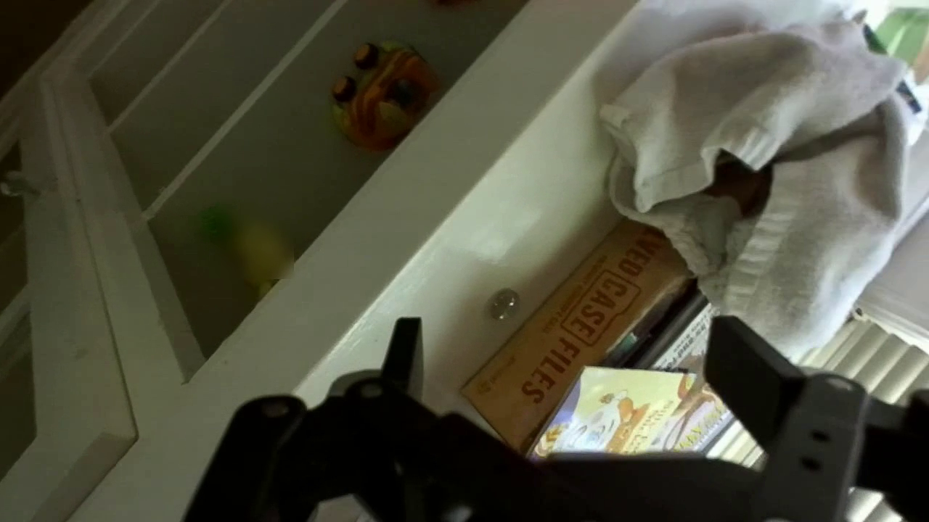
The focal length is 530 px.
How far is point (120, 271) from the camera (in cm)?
43.7
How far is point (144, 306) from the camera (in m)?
0.396
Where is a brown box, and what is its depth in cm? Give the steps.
Location: (633, 270)
Edges: (545, 300), (603, 357)
Size in the image = sqrt((603 - 545)**2 + (357 - 300)**2) = 81 px
Physical size ~ 5.1 cm
Distance from the camera = focal length * physical size / size in the image = 530 * 5.1 / 81 = 33.4 cm
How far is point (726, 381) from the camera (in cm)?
14.9
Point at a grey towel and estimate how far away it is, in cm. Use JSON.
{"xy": [779, 96], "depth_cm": 25.0}
